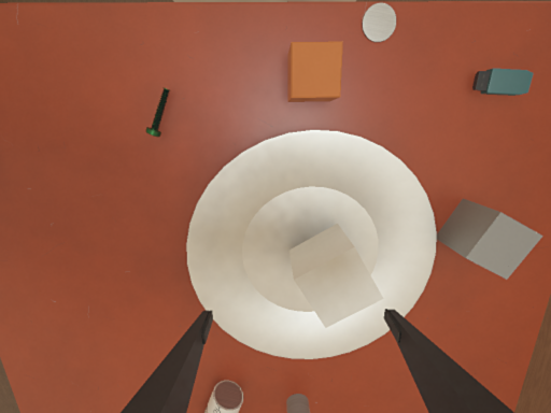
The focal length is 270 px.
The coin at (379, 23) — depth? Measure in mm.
207 mm
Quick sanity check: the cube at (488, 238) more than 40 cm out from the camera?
no
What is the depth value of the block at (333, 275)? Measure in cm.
21 cm
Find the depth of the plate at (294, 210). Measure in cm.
24 cm
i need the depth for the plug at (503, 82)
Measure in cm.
22 cm
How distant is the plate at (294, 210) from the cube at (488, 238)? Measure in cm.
15 cm
